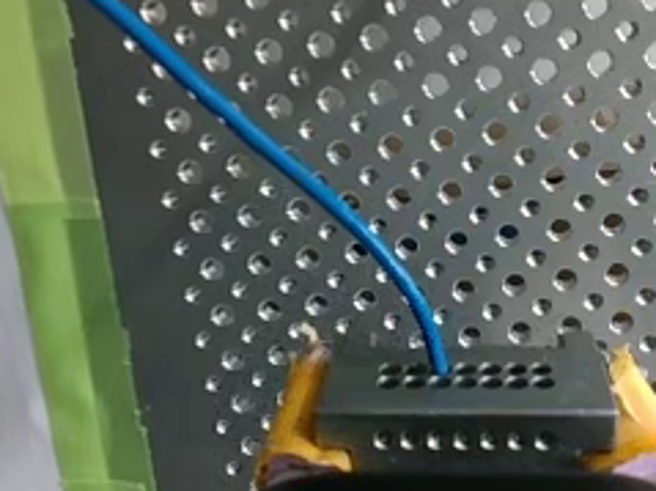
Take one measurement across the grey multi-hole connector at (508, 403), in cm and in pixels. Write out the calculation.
Real size ≈ 4.0 cm
Endpoints: (319, 405), (613, 402)
Apparent size = √((613 − 319)² + (405 − 402)²) = 294 px
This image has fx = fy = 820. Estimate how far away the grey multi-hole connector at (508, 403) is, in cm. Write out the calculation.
Distance = focal length × real size ÷ apparent size = 820 × 4.0 ÷ 294 = 11.2 cm
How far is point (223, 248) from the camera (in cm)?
33.1
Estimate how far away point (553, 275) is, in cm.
32.2
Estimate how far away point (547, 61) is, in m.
0.300
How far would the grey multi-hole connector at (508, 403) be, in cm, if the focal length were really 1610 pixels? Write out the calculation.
Distance = focal length × real size ÷ apparent size = 1610 × 4.0 ÷ 294 = 21.9 cm
